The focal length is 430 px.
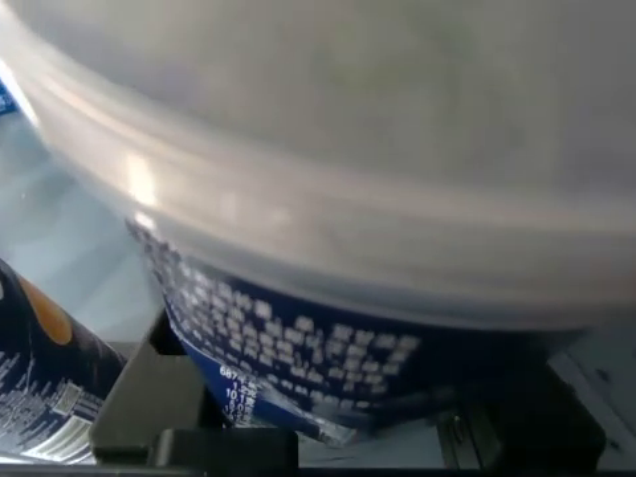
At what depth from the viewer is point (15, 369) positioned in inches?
5.71

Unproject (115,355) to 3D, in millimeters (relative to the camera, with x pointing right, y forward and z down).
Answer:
(-113, 236, 65)

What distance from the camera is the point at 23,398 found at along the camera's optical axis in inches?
6.02

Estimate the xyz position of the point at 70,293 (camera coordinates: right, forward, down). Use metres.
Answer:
(-0.166, 0.281, 0.037)

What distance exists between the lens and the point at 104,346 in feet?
0.724

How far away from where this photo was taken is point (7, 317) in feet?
0.460

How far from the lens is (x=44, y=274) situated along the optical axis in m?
0.289

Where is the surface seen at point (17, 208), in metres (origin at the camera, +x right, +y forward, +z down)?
(-0.232, 0.321, -0.023)

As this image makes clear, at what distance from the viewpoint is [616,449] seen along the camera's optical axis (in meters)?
0.192

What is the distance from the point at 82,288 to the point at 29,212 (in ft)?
0.292

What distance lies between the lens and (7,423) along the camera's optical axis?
0.152m

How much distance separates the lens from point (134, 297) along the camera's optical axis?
10.99 inches

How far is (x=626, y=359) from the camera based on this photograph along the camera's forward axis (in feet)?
0.598
